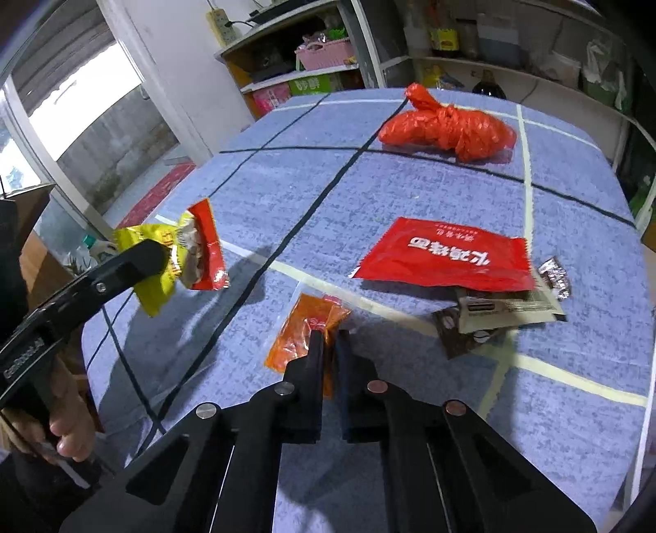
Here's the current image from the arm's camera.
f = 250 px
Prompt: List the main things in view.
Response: A black gripper, a table with a blue cloth, several snack packets and wrappers, a knotted red bag, shelves, a hand and a doorway.

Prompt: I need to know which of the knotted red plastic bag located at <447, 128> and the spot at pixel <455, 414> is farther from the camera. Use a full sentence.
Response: Between the knotted red plastic bag located at <447, 128> and the spot at pixel <455, 414>, the object deeper in the scene is the knotted red plastic bag located at <447, 128>.

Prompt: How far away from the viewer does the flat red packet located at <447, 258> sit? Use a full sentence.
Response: From the lens, the flat red packet located at <447, 258> is about 12.4 cm away.

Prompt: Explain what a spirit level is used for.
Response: A spirit level is used to check whether a surface is horizontal or vertical.

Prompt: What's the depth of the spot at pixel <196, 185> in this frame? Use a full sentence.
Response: The spot at pixel <196, 185> is at a depth of 32.4 cm.

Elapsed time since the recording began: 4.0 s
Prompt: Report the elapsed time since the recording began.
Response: 4.0 s

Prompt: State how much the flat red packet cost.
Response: Can't tell from the photo

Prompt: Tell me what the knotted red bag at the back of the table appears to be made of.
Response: Thin plastic

